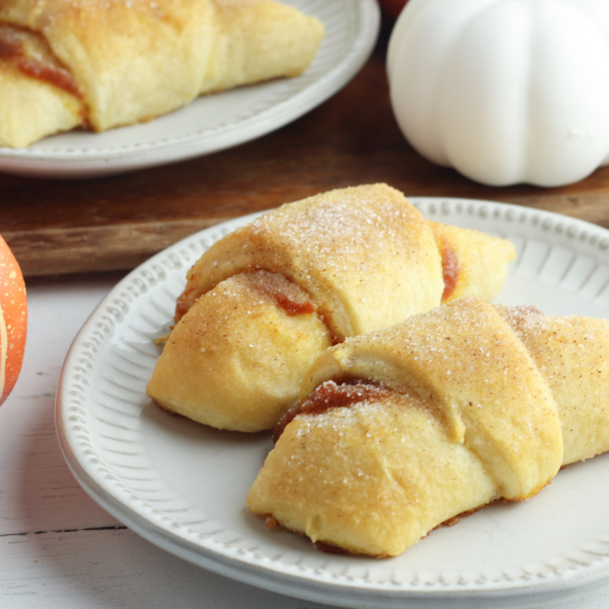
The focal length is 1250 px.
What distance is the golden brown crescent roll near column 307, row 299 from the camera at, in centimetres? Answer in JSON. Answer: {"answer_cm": 32.1}
